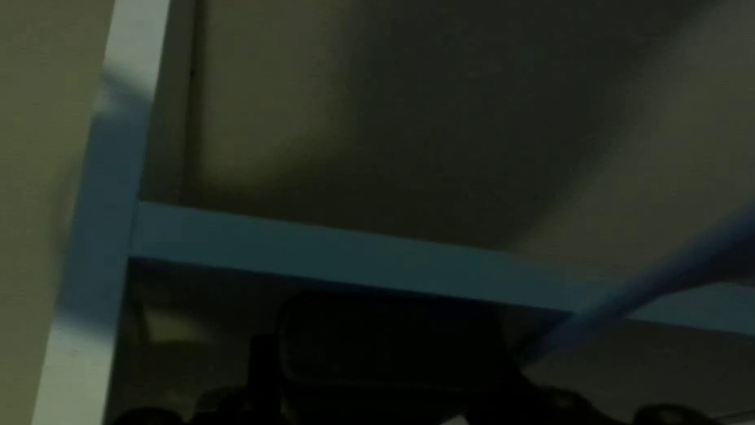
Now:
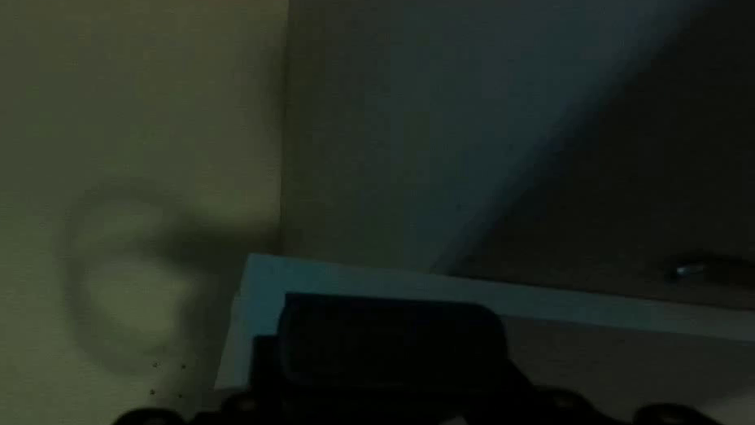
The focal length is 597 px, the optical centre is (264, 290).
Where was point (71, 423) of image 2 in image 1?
[47, 165]
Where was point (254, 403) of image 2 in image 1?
on the gripper
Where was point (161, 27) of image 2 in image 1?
out of view
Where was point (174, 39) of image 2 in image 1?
out of view
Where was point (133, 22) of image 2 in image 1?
out of view
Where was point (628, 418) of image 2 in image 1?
on the gripper
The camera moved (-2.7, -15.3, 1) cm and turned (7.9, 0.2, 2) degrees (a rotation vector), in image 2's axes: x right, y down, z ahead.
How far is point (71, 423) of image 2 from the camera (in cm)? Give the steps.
Match in image 1: (47, 165)
Lens distortion: small
Without the rotation = (47, 165) rotated by (-7.9, -0.2, -2) degrees = (46, 256)
Shift in y = 256 - 423 = -167 px
Pixels from centre = 256 - 290 = -34 px
Depth = (focal length * move down - pixels from centre * move ahead) / shift = (597 * (-15.3) - (-34) * 1) / (-167) = (-9134.1 - (-34)) / (-167) = -9100.1 / (-167) = 54.5 cm
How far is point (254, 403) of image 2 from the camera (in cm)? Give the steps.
Match in image 1: it moves with the camera, so can't triangulate
Depth ~ 12.4 cm
